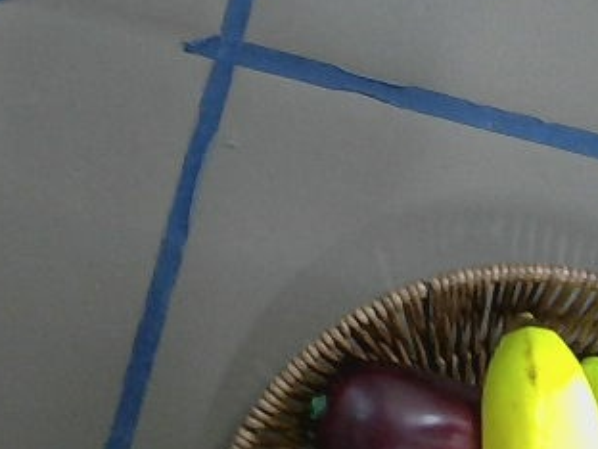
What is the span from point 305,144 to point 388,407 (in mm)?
113

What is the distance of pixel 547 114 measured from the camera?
14.47 inches

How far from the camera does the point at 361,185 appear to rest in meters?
0.363

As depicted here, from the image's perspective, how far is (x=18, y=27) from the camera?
13.91 inches

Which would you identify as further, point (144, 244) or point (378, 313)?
point (144, 244)

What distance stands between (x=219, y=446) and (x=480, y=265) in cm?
12.9

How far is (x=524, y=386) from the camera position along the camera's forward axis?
28.7cm

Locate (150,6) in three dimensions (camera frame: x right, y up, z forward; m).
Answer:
(-0.060, 0.088, 0.357)

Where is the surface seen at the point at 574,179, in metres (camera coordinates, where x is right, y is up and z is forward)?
(0.114, 0.019, 0.369)

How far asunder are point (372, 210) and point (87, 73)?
0.128m

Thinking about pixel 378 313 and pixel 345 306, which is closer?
pixel 378 313

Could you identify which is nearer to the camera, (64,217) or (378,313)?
(378,313)

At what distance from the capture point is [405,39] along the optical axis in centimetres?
36.3

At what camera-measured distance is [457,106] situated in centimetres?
36.5

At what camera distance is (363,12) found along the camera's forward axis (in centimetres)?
36.2

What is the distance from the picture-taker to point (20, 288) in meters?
0.355

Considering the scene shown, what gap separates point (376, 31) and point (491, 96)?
0.179ft

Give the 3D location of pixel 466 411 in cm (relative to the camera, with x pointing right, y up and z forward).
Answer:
(5.8, -6.5, 30.8)

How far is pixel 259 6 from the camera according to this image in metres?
0.360

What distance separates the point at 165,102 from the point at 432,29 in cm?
11.3

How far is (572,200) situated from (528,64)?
0.059m
